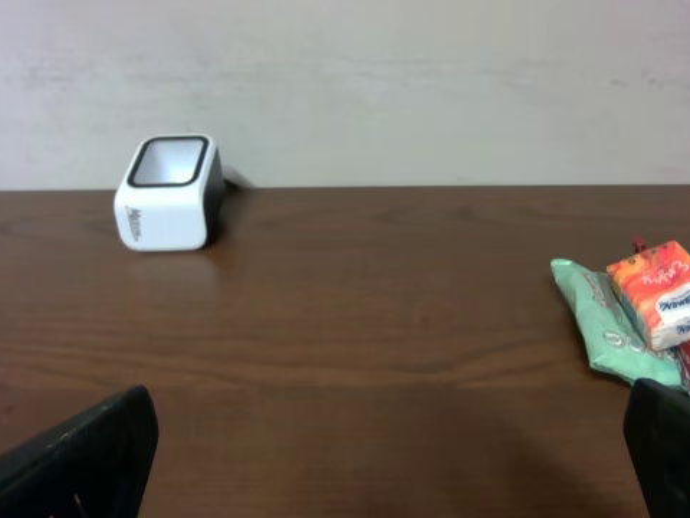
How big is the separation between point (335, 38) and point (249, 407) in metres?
0.405

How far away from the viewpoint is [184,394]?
1.084 ft

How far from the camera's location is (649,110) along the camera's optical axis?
0.550m

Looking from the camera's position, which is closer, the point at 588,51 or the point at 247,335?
the point at 247,335

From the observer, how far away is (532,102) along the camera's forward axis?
552 millimetres

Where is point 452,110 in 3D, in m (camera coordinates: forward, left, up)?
(0.559, -0.131, 0.181)

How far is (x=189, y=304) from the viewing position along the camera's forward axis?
420 mm

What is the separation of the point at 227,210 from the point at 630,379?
458 mm

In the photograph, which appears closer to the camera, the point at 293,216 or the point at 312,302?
the point at 312,302

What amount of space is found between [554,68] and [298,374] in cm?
45.9

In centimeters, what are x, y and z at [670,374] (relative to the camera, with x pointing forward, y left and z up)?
(29.1, -21.6, -7.7)

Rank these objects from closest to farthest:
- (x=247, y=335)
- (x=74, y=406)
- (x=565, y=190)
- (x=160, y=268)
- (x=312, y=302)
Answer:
(x=74, y=406)
(x=247, y=335)
(x=312, y=302)
(x=160, y=268)
(x=565, y=190)

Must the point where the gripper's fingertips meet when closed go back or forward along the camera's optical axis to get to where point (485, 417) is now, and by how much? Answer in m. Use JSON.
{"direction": "forward", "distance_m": 0.201}

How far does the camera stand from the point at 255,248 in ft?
1.637

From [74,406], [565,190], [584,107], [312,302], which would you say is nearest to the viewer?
[74,406]

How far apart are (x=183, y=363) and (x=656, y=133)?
1.997ft

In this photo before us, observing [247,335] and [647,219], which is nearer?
[247,335]

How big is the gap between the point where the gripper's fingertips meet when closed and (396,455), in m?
0.202

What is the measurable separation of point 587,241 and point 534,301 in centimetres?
13.7

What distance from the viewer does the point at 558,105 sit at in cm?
55.3

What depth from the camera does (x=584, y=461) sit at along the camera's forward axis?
0.263 m

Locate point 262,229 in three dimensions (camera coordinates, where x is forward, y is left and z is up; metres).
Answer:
(0.534, 0.091, 0.033)

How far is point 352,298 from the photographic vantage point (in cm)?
41.5

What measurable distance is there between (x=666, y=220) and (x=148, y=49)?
0.622 metres

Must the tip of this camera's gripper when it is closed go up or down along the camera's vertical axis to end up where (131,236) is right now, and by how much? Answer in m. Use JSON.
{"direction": "up", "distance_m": 0.056}

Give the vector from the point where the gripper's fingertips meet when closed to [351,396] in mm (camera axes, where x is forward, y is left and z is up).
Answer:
(225, 3, -59)

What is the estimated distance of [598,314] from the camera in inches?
12.76
